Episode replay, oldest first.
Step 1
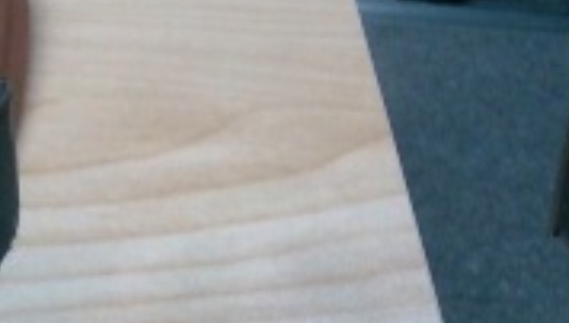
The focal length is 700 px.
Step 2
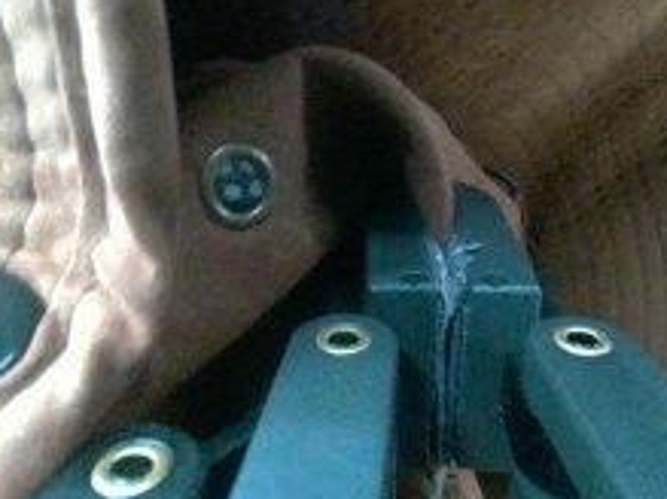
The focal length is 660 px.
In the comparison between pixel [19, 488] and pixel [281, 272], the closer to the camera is pixel [19, 488].
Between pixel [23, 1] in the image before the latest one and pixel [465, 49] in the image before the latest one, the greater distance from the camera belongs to pixel [465, 49] in the image before the latest one.
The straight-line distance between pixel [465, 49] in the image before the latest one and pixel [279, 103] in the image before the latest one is 44.0 in.
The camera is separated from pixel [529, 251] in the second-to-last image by 37.7 in.
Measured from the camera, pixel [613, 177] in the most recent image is 6.7 in away.
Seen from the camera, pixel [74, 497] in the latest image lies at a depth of 2.4 in.
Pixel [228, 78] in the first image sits 7.7 in from the camera.
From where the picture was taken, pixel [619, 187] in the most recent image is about 6.8 in away.
